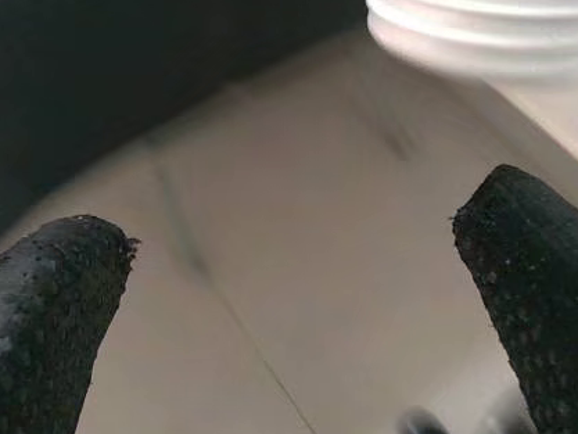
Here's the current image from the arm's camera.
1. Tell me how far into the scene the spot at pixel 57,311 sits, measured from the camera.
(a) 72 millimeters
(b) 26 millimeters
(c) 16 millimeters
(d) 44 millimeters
(a)
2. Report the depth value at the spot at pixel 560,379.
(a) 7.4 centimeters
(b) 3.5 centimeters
(a)
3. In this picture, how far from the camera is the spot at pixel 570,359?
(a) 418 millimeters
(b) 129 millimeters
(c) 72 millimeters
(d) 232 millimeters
(c)
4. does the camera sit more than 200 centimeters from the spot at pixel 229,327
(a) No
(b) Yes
(a)
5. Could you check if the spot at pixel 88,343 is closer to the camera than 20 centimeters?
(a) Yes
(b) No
(a)
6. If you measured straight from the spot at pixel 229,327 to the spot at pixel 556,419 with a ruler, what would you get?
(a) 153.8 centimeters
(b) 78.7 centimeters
(b)
